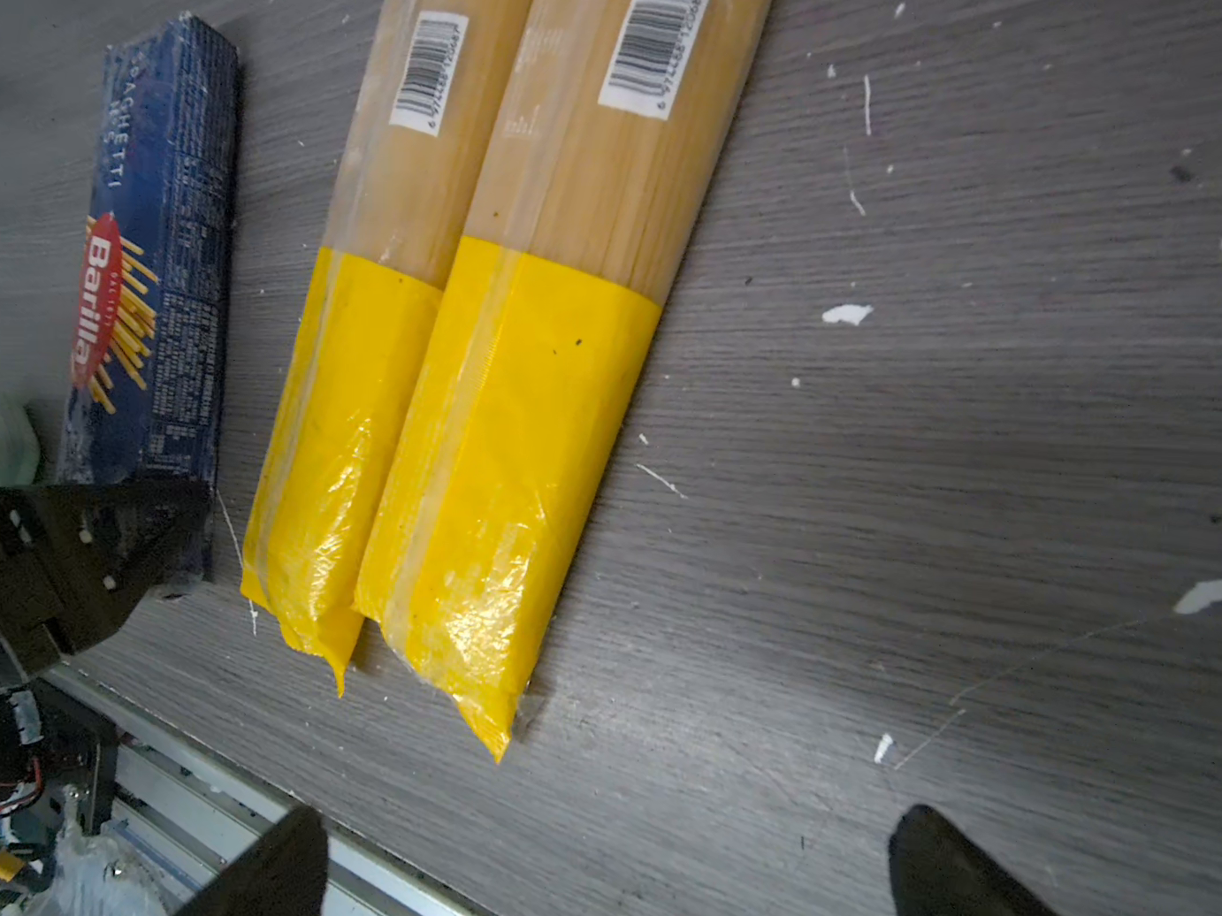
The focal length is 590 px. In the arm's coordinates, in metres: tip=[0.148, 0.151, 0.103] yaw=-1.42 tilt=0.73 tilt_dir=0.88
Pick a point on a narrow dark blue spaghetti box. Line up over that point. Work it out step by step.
Narrow dark blue spaghetti box: pixel (160, 235)
Spot straight below the gripper: (774, 688)
Offset right in the image ≈ -0.288 m
Offset up in the image ≈ 0.181 m
Image right, in the arm's axes = (cos(yaw), sin(yaw)) = (cos(-1.42), sin(-1.42)) = (0.150, -0.989)
Image up, in the arm's axes = (-sin(yaw), cos(yaw)) = (0.989, 0.150)
Move = offset right * image right + offset up * image up = -0.288 * (0.150, -0.989) + 0.181 * (0.989, 0.150) = (0.136, 0.312) m
Target = tip + move = (0.148, 0.151) + (0.136, 0.312) = (0.284, 0.463) m
Length of the move = sqrt(0.136^2 + 0.312^2) = 0.340 m
Already lined up (within 0.02 m)? 0.340 >= 0.02, so no
